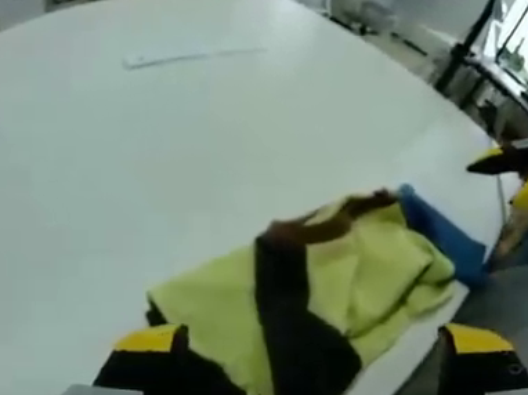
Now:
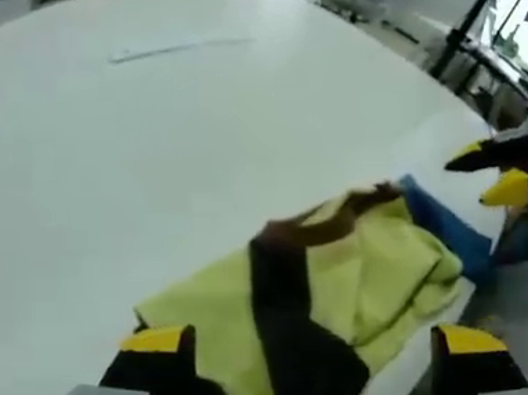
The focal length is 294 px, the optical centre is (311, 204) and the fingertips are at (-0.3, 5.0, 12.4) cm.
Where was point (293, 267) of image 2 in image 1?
[295, 262]
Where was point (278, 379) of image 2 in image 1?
[276, 363]
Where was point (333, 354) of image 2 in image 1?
[329, 343]
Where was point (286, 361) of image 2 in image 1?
[284, 347]
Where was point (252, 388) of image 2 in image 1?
[251, 371]
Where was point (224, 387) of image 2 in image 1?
[225, 368]
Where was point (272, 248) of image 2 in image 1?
[277, 246]
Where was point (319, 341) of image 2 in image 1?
[317, 331]
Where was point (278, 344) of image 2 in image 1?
[278, 331]
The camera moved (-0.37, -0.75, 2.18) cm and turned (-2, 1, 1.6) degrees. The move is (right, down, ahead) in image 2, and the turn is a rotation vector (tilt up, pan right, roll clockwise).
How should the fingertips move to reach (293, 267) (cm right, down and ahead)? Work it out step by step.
Match in image 1: (295, 262)
Lens distortion: small
Without the rotation = (295, 262) rotated by (2, -1, -1.6) degrees = (291, 252)
Parallax in y = 252 - 267 = -15 px
Pixels from centre = 252 - 204 = 48 px
Depth = (focal length * move down - pixels from centre * move ahead) / parallax = (294 * (-0.75) - 48 * 2.18) / (-15) = (-220.5 - 104.64) / (-15) = -325.14 / (-15) = 21.7 cm
Right of the camera = (x - centre x) * depth / focal length = (293 - 311) * 21.7 / 294 = -1.3 cm
Down from the camera = (y - centre y) * depth / focal length = (267 - 204) * 21.7 / 294 = 4.6 cm
Offset = (right, down, depth) - fingertips = (-1.3, 4.6, 21.7) - (-0.3, 5.0, 12.4) = (-1.0, -0.4, 9.3) cm
If I closed now, would that point be between the fingertips? no
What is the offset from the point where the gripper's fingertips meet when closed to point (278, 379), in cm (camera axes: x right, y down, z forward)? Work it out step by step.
Match in image 1: (276, 363)
Lens distortion: too large to triangulate
Depth ≈ 16.5 cm
Right of the camera ≈ -2.2 cm
Down from the camera ≈ 11.3 cm
Offset = (right, down, depth) - fingertips = (-2.2, 11.3, 16.5) - (-0.3, 5.0, 12.4) = (-1.9, 6.3, 4.1) cm
If I closed now, would that point be between the fingertips? no
